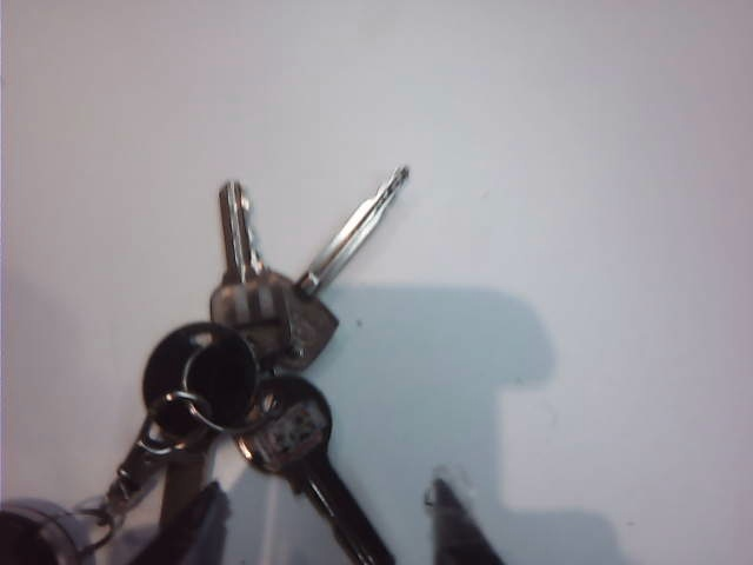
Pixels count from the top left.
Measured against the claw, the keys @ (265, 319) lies left.
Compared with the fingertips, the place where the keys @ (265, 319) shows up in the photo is higher.
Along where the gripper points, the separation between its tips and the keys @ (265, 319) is 43 mm.
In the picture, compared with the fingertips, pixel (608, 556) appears lower.
